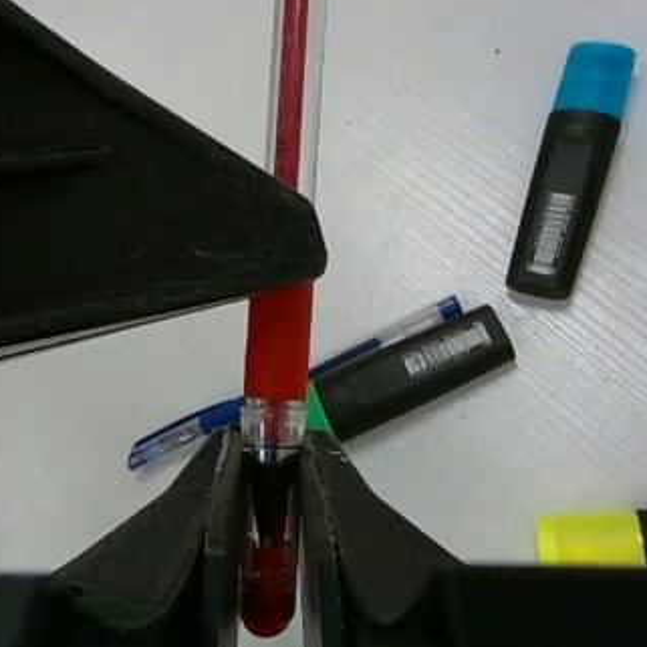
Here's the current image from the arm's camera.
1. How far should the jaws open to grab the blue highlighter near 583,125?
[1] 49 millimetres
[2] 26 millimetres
[2]
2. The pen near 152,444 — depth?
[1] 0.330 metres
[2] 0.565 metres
[1]
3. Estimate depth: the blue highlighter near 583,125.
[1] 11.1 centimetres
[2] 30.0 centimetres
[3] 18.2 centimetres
[2]
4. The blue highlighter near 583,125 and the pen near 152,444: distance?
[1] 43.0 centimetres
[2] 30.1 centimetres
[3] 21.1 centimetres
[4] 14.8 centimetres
[3]
